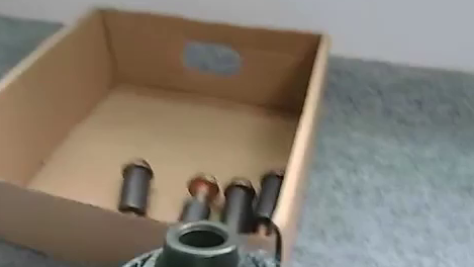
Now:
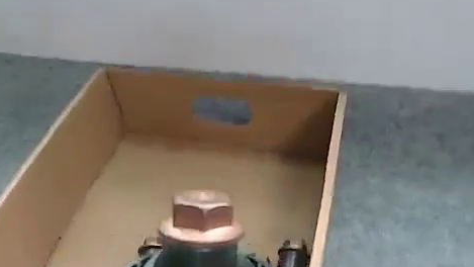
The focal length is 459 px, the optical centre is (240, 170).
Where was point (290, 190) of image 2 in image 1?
[275, 138]
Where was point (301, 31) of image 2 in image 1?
[293, 2]
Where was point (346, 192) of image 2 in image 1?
[329, 143]
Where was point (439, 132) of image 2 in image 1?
[419, 100]
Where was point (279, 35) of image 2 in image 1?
[272, 5]
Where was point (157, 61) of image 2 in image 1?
hidden
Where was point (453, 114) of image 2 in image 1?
[433, 86]
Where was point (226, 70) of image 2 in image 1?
hidden
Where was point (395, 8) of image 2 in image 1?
out of view
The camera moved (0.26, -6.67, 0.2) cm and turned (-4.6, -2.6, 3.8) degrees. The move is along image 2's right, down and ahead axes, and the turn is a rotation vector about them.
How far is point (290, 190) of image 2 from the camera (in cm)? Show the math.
Same point in image 1: (275, 138)
Lens distortion: small
Without the rotation = (275, 138) rotated by (4.6, 2.6, -3.8) degrees = (293, 97)
Parallax in y = 97 - 190 = -93 px
Pixels from centre = 97 - 170 = -73 px
Depth = (focal length · move down - pixels from centre · move ahead) / parallax = (459 · (-6.67) - (-73) · 0.2) / (-93) = (-3061.53 - (-14.6)) / (-93) = -3046.93 / (-93) = 32.8 cm
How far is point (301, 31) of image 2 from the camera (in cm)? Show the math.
Same point in image 1: (293, 2)
Lens distortion: small
Without the rotation = (293, 2) rotated by (4.6, 2.6, -3.8) degrees = (303, -46)
Parallax in y = -46 - 31 = -77 px
Pixels from centre = -46 - 170 = -216 px
Depth = (focal length · move down - pixels from centre · move ahead) / parallax = (459 · (-6.67) - (-216) · 0.2) / (-77) = (-3061.53 - (-43.2)) / (-77) = -3018.33 / (-77) = 39.2 cm
